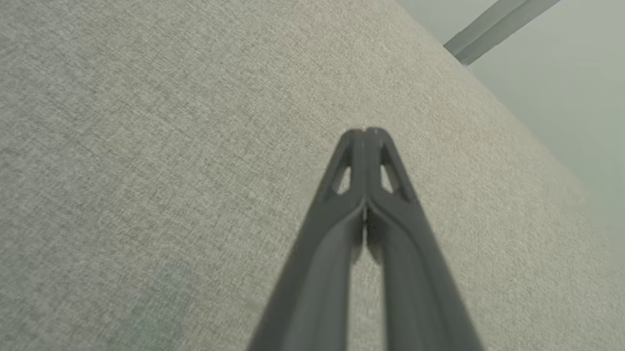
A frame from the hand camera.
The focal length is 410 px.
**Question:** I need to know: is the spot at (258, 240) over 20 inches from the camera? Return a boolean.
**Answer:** False

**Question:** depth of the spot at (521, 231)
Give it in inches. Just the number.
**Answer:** 11.5

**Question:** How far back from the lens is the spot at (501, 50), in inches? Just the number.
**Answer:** 25.8

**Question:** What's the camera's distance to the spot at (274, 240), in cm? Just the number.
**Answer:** 17.5

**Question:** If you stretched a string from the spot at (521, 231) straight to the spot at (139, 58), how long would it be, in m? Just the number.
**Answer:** 0.270

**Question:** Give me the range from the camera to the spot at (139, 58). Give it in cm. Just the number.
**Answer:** 17.3

